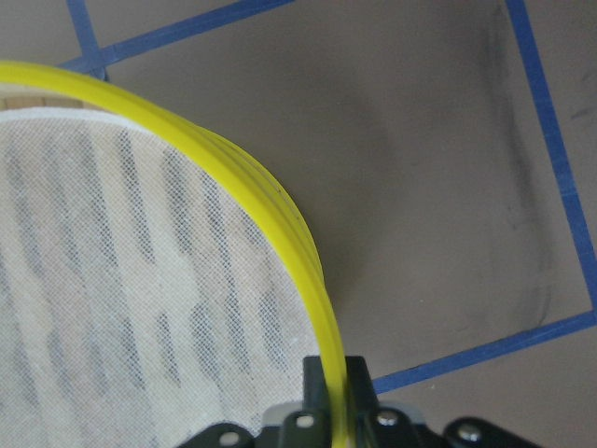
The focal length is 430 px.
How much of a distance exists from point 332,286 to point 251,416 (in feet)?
0.348

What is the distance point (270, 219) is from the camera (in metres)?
0.127

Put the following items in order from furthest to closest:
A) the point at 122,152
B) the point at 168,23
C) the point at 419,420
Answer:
the point at 168,23, the point at 122,152, the point at 419,420

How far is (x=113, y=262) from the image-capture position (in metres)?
0.161

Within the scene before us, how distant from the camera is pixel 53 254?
0.526ft

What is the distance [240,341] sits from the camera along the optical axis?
0.529ft

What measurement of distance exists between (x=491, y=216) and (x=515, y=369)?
0.094 m

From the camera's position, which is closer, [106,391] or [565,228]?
[106,391]

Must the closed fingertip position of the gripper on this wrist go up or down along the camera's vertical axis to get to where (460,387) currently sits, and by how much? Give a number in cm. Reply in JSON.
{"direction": "down", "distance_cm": 4.1}

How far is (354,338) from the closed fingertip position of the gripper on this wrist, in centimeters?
10.2

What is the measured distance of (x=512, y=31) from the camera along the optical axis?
24.4 centimetres

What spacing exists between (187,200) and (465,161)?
0.552 feet

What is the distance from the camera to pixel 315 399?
12.5 cm

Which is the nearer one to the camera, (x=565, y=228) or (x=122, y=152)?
(x=122, y=152)

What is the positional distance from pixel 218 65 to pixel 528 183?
192 millimetres

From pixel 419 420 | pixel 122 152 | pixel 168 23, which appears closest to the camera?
pixel 419 420

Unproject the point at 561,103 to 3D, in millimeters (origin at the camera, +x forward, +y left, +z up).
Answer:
(247, -148, 68)

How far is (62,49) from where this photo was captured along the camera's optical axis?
0.247 meters

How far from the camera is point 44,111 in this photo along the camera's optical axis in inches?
5.89

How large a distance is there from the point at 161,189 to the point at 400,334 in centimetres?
17.0

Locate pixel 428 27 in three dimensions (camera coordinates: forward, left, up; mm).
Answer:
(245, -71, 110)

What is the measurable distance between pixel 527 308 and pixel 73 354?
240mm

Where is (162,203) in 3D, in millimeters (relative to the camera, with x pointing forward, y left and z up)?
(157, 51, 7)

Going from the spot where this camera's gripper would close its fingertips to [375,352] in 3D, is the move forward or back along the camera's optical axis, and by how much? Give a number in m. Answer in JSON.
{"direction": "forward", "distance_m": 0.100}

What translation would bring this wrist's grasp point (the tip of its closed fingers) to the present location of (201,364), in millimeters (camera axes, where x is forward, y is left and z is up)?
(4, 50, 6)

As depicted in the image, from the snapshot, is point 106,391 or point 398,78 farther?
point 398,78

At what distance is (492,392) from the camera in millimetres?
261
